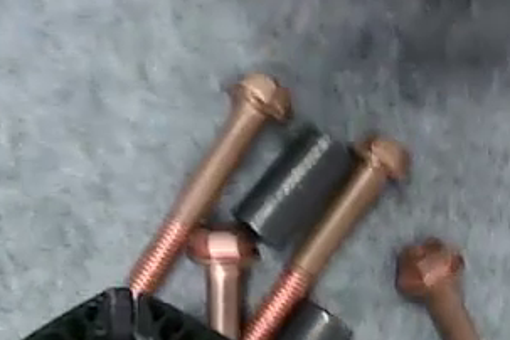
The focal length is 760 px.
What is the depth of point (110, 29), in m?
0.21
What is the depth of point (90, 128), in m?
0.21
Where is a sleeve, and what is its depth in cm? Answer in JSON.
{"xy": [290, 182], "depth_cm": 20.9}
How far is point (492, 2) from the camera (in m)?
0.22
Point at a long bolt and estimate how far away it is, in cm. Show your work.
Location: (211, 184)
Opposite edges: (129, 272), (275, 80)
Size in pixels = √((275 − 129)² + (272 − 80)²) = 241 px
Real size ≈ 6.8 cm
Distance = focal length × real size ÷ size in pixels = 760 × 6.8 ÷ 241 = 21.4 cm
